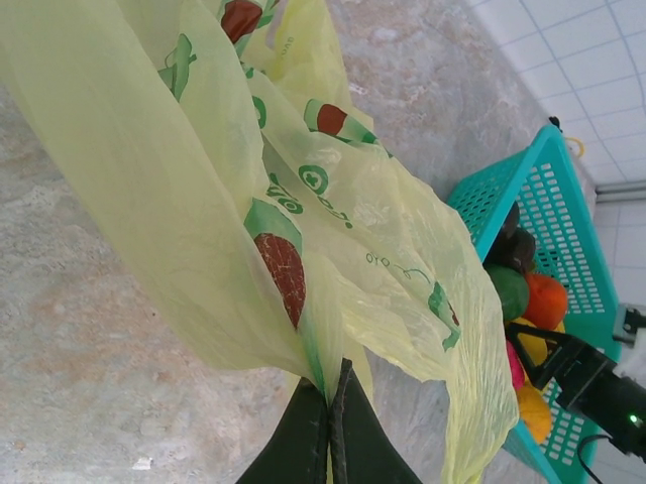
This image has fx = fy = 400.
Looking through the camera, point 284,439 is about 60 mm away.
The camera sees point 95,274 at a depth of 236 mm.
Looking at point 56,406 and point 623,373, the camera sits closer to point 56,406.
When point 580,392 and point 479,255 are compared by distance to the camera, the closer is point 479,255.
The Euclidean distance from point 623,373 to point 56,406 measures 480 mm.
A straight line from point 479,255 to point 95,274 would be 271 mm long.
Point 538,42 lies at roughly 545 mm from the camera.
